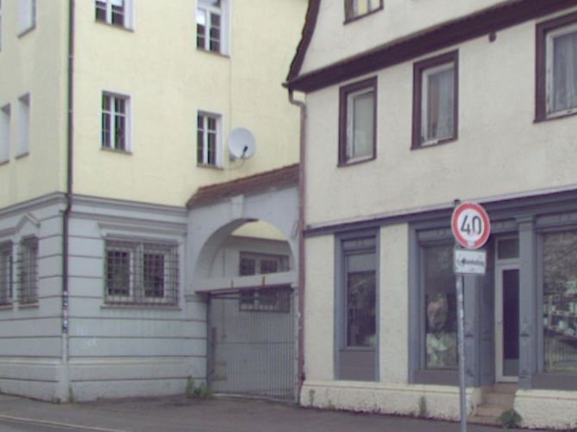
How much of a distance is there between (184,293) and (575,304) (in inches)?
424

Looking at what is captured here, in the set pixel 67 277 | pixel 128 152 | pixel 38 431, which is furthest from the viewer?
pixel 128 152

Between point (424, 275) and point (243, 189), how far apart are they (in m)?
5.74

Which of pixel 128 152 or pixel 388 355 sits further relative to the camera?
pixel 128 152

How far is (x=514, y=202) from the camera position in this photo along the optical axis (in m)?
13.7

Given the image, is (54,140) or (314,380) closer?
(314,380)

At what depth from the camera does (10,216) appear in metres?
21.7

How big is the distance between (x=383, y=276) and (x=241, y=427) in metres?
3.86

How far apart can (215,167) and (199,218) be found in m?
6.16

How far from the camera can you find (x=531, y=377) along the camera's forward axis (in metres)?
13.2

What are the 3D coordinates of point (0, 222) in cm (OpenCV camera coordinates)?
(-717, 20, 2214)

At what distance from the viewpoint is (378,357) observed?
15892 millimetres

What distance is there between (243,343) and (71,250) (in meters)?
5.06

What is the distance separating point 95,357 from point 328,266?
616 cm

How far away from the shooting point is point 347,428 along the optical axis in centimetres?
1368

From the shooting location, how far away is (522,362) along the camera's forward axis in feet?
43.9

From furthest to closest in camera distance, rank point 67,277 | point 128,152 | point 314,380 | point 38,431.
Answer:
point 128,152 > point 67,277 > point 314,380 > point 38,431

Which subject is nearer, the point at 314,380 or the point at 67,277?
the point at 314,380

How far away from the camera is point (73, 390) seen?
62.6ft

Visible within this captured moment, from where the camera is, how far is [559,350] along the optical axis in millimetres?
13129

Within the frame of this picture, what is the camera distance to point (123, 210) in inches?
805

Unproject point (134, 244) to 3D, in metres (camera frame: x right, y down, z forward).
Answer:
(-3.62, 0.68, 20.64)

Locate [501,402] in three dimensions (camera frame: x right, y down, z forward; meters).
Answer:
(3.57, 3.02, 13.90)
